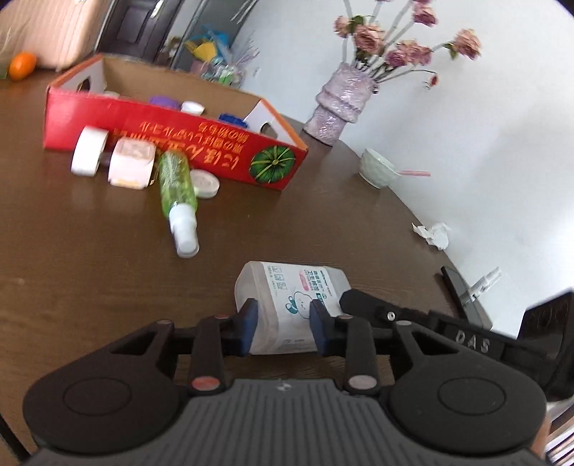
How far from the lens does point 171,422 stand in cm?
4.3

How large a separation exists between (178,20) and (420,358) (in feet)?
16.017

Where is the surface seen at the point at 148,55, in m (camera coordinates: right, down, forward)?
(-2.254, -3.025, 3.197)

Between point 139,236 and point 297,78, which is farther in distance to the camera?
point 297,78

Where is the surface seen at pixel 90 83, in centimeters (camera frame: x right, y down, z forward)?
(-28.0, -22.4, 25.8)

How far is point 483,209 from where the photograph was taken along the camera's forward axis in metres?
0.517

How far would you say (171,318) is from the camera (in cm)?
16.1

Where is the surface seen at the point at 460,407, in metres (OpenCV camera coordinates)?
(0.040, 0.038, 0.042)

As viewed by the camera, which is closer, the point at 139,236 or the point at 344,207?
the point at 139,236

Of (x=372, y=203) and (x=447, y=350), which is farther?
(x=372, y=203)

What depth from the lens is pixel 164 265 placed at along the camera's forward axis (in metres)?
0.188

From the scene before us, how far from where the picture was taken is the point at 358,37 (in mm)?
438

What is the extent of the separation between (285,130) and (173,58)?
118.42 inches

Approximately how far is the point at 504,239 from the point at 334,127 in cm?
53.7

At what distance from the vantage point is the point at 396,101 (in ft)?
2.424

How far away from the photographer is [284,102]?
4.397 ft

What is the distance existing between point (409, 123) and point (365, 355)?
0.820 m

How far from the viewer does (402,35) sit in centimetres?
70.2

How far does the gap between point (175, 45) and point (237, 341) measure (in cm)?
423.7

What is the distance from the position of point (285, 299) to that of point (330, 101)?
2.162ft

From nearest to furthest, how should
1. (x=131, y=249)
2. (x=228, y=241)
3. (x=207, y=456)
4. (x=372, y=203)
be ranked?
(x=207, y=456) → (x=131, y=249) → (x=228, y=241) → (x=372, y=203)

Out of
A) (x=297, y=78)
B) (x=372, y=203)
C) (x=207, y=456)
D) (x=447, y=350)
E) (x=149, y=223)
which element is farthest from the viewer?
(x=297, y=78)

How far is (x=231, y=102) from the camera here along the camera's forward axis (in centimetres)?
44.6
